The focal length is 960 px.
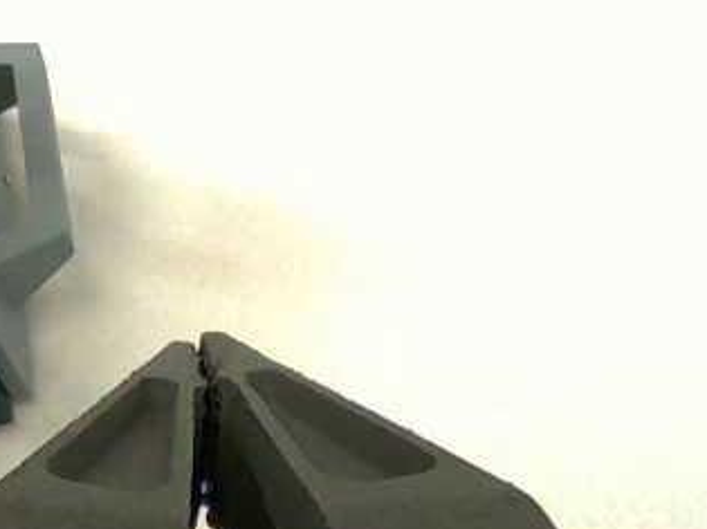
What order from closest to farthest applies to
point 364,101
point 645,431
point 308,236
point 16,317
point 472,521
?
point 472,521, point 16,317, point 645,431, point 308,236, point 364,101

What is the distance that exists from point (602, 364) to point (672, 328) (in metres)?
0.040

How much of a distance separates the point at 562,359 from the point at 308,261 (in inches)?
5.11

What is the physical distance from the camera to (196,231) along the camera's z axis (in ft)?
1.675

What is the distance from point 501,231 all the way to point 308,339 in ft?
0.386

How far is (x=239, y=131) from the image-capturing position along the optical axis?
21.45 inches

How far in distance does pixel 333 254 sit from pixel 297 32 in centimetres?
15.8

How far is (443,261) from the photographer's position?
0.511 metres

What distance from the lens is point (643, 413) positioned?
0.480 m

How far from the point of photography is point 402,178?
1.756 feet

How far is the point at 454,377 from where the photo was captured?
48.2 centimetres

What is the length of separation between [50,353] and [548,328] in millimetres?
246

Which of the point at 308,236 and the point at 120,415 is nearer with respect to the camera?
the point at 120,415

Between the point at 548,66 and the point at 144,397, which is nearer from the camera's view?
the point at 144,397

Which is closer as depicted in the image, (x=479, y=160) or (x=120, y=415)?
(x=120, y=415)

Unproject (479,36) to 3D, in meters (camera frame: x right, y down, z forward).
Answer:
(0.071, -0.136, 0.588)

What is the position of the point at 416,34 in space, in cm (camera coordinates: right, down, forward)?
(3.5, -13.8, 58.7)

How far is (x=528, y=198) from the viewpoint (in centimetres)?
53.4

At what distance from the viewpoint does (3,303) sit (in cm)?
40.7

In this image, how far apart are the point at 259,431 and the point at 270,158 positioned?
1.446 ft

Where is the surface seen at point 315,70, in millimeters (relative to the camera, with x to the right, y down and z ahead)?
(-24, -115, 570)

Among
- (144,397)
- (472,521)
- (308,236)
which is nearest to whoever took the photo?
(472,521)

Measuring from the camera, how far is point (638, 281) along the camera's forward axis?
0.514 metres
